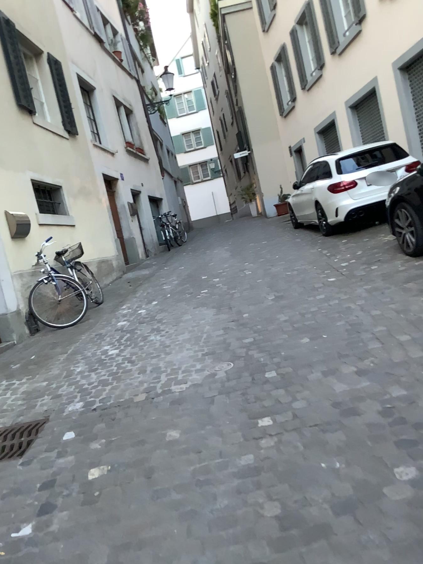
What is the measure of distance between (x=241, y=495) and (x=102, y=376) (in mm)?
2050

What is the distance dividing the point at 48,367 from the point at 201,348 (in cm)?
141

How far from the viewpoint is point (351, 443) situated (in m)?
2.30

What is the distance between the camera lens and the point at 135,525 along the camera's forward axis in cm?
209

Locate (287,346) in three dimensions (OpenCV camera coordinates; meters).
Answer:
(0.56, 0.48, 3.71)

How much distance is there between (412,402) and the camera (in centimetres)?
250

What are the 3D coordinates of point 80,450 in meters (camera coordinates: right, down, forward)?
(-0.73, 0.94, 2.83)

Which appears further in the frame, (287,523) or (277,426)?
(277,426)

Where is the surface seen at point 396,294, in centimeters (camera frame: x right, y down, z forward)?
(160, 11, 433)

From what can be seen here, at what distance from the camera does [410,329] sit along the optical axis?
3466 mm

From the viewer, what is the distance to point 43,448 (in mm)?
2962

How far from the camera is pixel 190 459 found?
8.13ft

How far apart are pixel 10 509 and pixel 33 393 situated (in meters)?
1.54

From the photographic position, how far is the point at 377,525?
177cm

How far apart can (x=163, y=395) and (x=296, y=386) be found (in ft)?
2.91

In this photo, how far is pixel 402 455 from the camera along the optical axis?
2115 mm

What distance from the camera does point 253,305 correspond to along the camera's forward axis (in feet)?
16.4

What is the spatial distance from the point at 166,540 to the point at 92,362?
8.20ft

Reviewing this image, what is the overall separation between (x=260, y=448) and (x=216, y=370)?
1158mm
